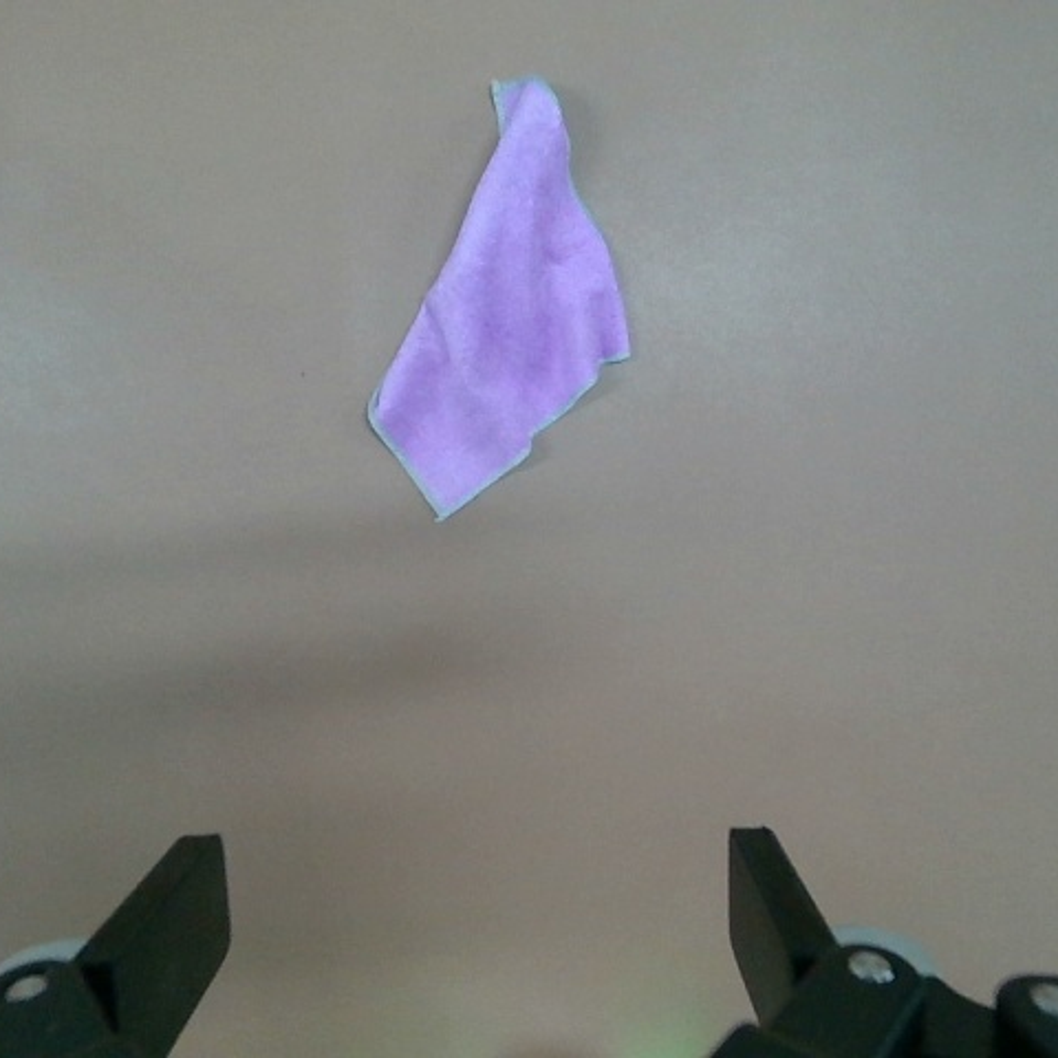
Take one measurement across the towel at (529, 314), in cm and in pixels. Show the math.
Physical size: about 14.1 cm
Edge pixels: (437, 279), (628, 353)
Size in pixels = sqrt((628 - 437)^2 + (353 - 279)^2) = 205 px
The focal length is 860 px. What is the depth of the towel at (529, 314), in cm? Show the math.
Distance = focal length * physical size / size in pixels = 860 * 14.1 / 205 = 59.2 cm
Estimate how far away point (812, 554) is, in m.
0.624
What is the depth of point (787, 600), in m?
0.629
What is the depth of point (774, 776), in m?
0.652
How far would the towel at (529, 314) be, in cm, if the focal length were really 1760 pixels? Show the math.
Distance = focal length * physical size / size in pixels = 1760 * 14.1 / 205 = 121.1 cm
